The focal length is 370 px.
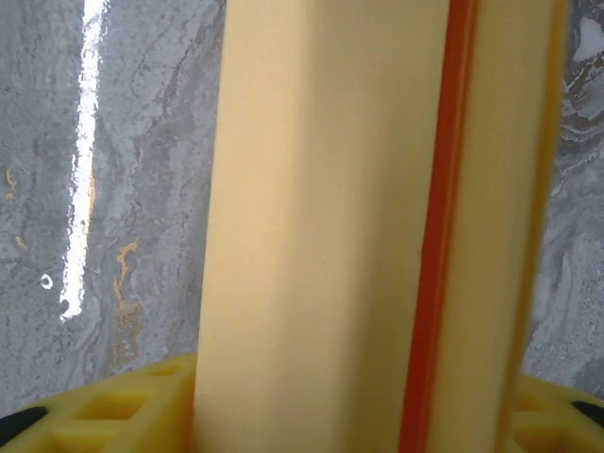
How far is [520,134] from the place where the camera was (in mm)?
56

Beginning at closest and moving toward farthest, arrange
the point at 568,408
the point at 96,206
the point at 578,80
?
the point at 568,408
the point at 96,206
the point at 578,80

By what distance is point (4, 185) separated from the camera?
149mm

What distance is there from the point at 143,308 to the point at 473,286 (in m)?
0.143

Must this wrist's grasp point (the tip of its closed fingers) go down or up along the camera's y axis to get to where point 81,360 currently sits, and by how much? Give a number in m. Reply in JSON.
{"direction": "down", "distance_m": 0.023}

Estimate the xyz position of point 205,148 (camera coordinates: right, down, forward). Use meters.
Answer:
(-0.043, -0.034, 0.160)

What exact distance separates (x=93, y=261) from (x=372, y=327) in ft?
0.450

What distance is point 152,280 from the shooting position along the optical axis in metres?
0.161

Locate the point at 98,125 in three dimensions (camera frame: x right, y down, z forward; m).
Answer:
(-0.085, -0.042, 0.153)

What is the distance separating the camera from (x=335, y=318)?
65 mm

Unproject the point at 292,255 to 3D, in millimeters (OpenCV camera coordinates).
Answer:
(-2, 5, 63)

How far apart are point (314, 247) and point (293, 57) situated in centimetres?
3.2

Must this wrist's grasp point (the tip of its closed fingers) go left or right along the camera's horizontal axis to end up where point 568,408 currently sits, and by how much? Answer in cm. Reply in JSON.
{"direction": "right", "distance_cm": 4.3}

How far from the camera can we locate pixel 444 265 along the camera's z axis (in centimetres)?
6.3

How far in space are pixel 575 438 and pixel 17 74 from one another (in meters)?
0.203

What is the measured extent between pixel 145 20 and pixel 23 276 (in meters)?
0.119

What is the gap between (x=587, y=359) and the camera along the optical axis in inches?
7.94

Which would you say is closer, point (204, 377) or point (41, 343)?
point (204, 377)

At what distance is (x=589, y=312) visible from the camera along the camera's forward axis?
0.654 feet

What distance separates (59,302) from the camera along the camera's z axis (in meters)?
0.156

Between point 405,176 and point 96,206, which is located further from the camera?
point 96,206

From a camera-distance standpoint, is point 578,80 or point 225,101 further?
point 578,80

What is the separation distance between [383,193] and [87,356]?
0.517ft

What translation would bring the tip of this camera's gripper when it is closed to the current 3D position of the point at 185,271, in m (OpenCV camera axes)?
(-0.053, -0.016, 0.070)

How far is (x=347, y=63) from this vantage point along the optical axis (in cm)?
6.2

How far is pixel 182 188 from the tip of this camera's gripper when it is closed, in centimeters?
10.0

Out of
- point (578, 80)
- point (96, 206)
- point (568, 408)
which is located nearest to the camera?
point (568, 408)
